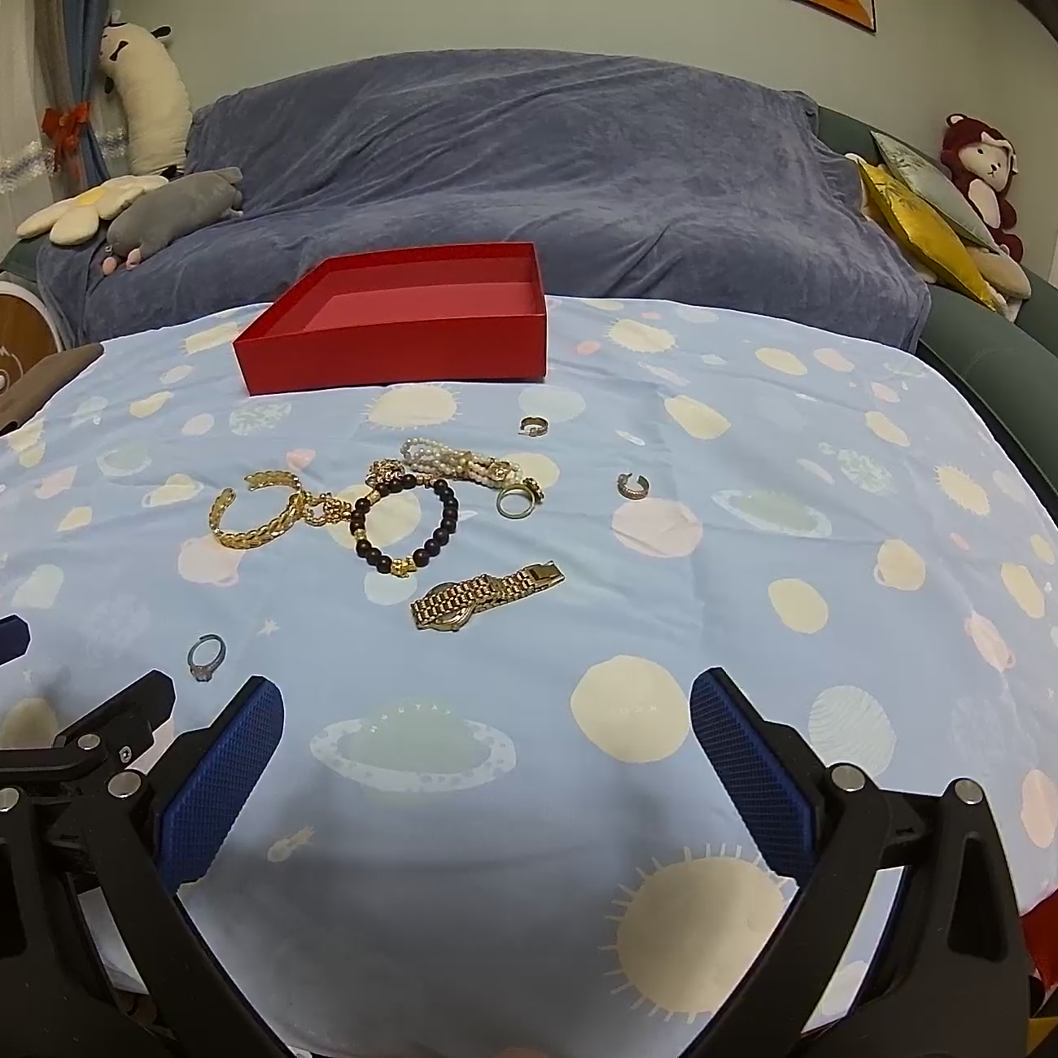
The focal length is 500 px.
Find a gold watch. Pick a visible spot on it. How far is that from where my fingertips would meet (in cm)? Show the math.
Where the fingertips would meet: pixel (486, 666), depth ≈ 12.9 cm
Gold watch: pixel (483, 599), depth ≈ 22.1 cm
Forward = object depth - fingertip depth = 22.1 - 12.9 = 9.2 cm
Right of the fingertips ≈ -0.1 cm
Down from the fingertips ≈ -0.5 cm
Total distance = √(forward² + right² + down²) = √(9.2² + (-0.1)² + (-0.5)²) = 9.2 cm
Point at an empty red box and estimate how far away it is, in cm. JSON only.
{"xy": [401, 326], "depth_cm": 32.8}
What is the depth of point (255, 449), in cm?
31.2
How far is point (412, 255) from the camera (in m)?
0.500
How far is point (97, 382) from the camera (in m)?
0.429
